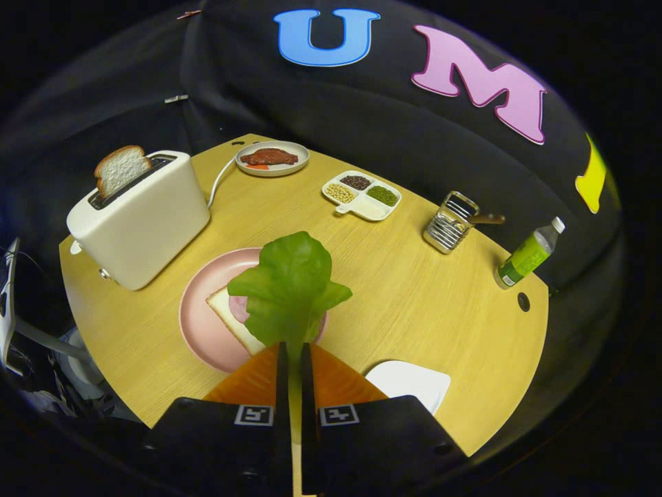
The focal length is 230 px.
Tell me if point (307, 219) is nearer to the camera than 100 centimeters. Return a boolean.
true

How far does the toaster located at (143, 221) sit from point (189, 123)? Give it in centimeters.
86.2

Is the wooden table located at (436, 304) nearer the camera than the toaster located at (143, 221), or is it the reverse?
toaster

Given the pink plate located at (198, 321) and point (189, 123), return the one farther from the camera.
point (189, 123)

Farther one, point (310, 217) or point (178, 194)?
point (310, 217)

